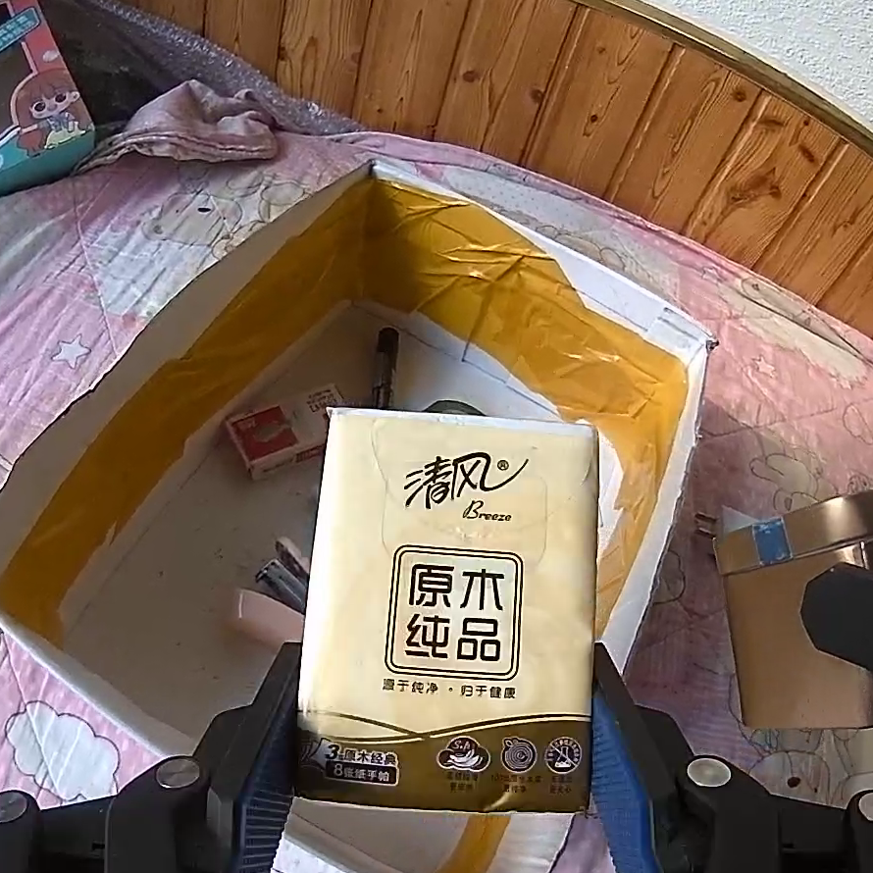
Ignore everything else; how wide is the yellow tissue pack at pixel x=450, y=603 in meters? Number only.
0.050

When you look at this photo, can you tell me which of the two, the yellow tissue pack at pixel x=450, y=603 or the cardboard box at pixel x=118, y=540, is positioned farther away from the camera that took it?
cardboard box

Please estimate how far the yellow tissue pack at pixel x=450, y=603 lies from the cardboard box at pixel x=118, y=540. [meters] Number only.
0.239

